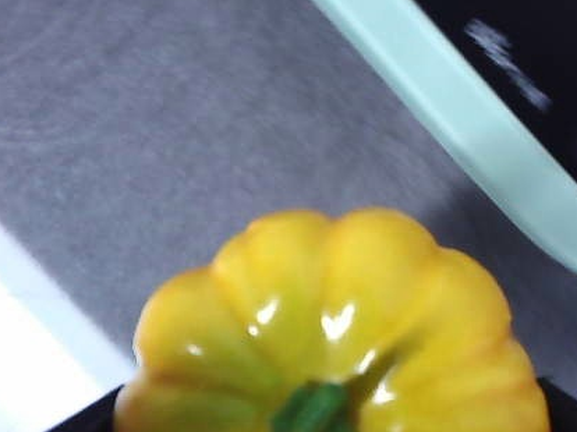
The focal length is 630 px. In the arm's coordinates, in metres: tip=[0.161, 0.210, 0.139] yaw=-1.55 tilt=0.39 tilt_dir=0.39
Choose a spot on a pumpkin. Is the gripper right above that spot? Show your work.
Pumpkin: pixel (335, 395)
Going straight down, the gripper lands at: (335, 403)
Error right in the picture ≈ 0.004 m
Error up in the picture ≈ 0.009 m
Picture right, in the arm's axes = (cos(yaw), sin(yaw)) = (cos(-1.55), sin(-1.55)) = (0.021, -1.000)
Picture up, in the arm's axes = (-sin(yaw), cos(yaw)) = (1.000, 0.021)
Move = error right × picture right + error up × picture up = 0.004 × (0.021, -1.000) + 0.009 × (1.000, 0.021) = (0.009, -0.004) m
New position = tip + move = (0.161, 0.210) + (0.009, -0.004) = (0.170, 0.206) m
Distance to move = √(0.009² + (-0.004)²) = 0.010 m
Lined up (within 0.02 m)? 0.010 < 0.02, so yes
